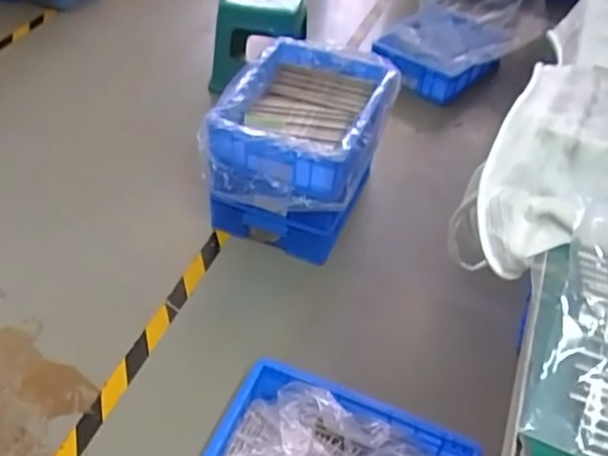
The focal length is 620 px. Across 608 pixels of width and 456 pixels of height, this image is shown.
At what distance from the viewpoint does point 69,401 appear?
111.6 cm

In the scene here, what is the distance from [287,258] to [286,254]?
2.2 cm

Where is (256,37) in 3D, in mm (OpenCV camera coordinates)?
(-137, -549, 1770)

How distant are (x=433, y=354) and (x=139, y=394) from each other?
76.7 cm

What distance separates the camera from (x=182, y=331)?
1.59m

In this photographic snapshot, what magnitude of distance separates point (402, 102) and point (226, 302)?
29.43 inches

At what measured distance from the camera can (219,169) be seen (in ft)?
4.06

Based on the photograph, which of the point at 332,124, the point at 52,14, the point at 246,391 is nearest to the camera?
the point at 246,391

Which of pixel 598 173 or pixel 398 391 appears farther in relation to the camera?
pixel 398 391

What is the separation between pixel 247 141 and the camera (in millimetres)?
1179

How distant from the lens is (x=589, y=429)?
0.34 metres

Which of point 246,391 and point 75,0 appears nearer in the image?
point 246,391

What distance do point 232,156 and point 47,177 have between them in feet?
2.38

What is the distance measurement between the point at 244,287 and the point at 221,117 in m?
0.47

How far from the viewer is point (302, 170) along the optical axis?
121.1 centimetres

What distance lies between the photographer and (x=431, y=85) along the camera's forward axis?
67.64 inches

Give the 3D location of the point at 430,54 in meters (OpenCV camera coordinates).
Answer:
(0.350, -0.482, 1.739)

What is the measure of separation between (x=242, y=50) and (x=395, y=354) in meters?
0.96

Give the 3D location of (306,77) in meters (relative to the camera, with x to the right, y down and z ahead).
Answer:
(0.005, -0.335, 1.371)

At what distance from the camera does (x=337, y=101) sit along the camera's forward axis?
136.7 cm

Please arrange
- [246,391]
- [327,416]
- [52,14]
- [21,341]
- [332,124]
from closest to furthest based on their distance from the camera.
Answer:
[327,416] < [246,391] < [21,341] < [332,124] < [52,14]

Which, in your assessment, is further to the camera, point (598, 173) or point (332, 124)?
point (332, 124)

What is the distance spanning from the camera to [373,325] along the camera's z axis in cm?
152.3
